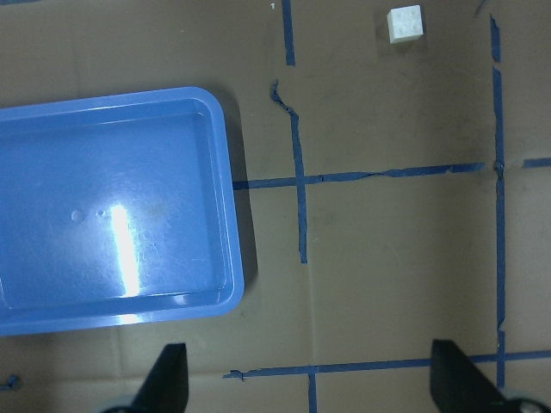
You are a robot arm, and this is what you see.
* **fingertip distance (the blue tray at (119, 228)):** 15.4 in
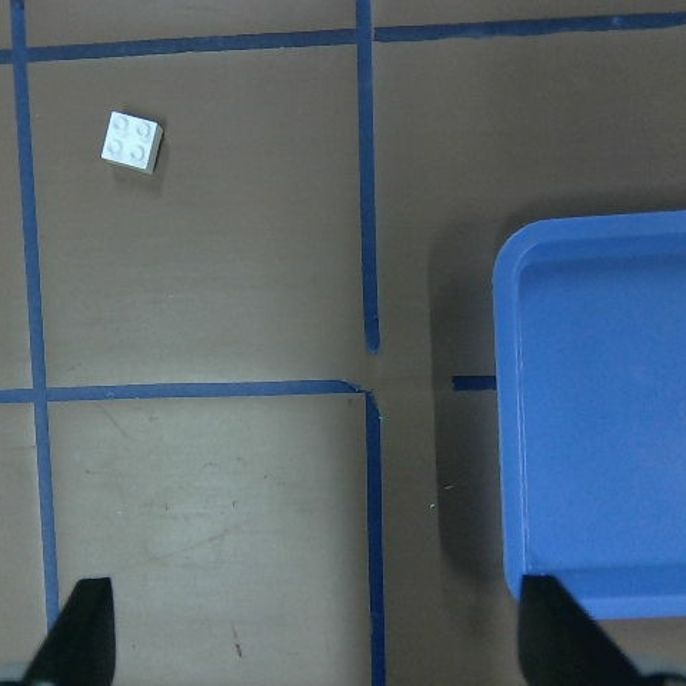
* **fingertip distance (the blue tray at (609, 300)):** 14.8 in
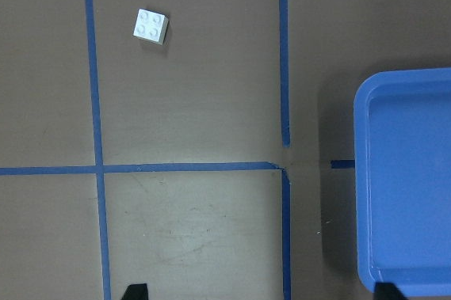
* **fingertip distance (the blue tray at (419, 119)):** 14.5 in
